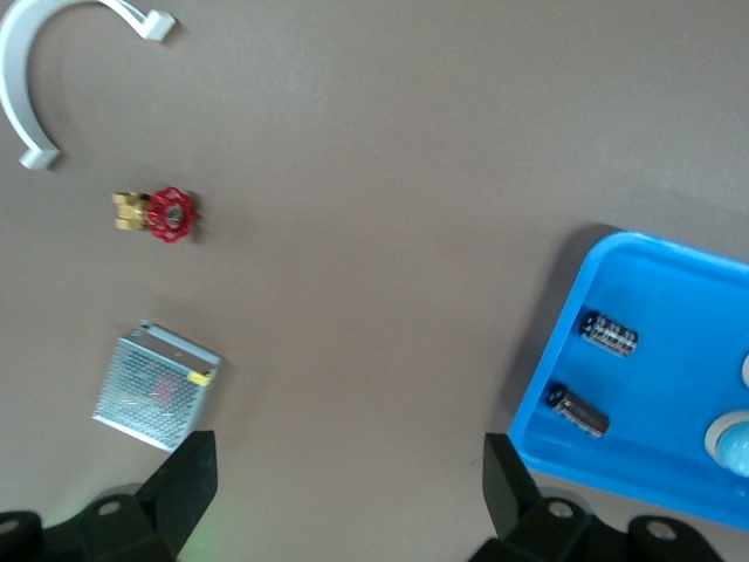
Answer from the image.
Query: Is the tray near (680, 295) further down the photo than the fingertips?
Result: no
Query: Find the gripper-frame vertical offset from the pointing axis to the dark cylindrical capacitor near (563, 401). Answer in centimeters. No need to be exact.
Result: down 8
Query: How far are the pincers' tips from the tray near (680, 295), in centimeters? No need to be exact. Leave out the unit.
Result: 42
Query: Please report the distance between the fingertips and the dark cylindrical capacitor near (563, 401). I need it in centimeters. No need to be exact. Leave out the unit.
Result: 35
